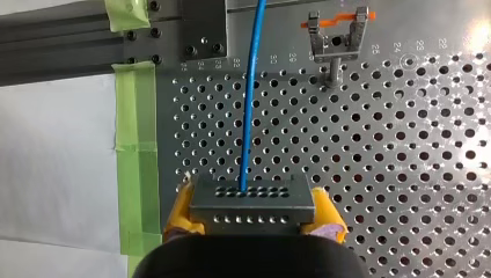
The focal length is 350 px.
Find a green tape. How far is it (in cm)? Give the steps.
Location: (137, 116)
Edges: (116, 169), (156, 168)
Size in the image = √((156 − 116)² + (169 − 168)²) = 40 px
True size ≈ 4.9 cm
Depth = focal length × true size ÷ size in the image = 350 × 4.9 ÷ 40 = 42.9 cm
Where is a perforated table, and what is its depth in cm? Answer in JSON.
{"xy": [404, 174], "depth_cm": 33.7}
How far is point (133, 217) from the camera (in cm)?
40.0
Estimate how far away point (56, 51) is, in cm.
43.4
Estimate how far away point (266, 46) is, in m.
0.365
